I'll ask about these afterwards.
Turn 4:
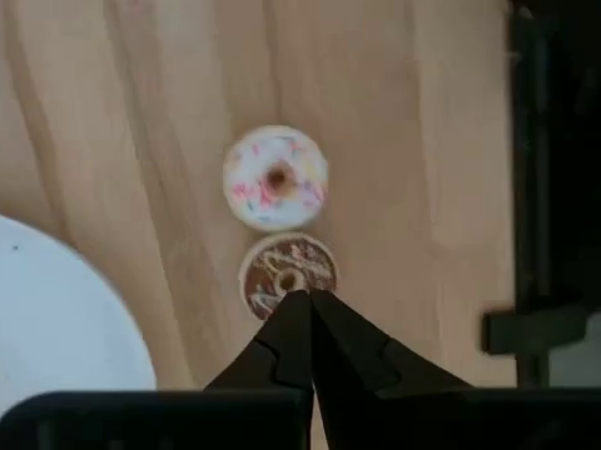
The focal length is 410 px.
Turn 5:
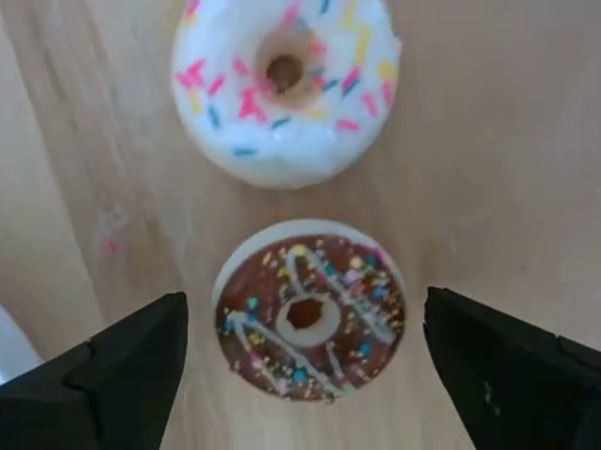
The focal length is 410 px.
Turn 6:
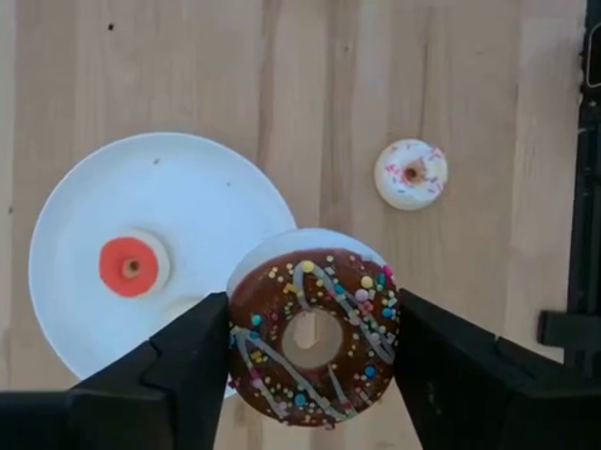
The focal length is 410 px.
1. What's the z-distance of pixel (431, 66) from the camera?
around 30.5 centimeters
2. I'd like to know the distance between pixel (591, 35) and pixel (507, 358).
around 31.9 centimeters
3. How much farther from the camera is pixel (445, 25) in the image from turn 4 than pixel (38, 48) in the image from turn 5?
10.6 centimeters
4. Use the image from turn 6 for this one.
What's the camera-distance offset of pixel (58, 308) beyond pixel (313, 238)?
around 18.1 centimeters
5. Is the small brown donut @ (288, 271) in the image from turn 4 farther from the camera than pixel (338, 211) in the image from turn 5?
yes
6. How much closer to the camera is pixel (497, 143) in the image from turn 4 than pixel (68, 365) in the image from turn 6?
6.2 centimeters
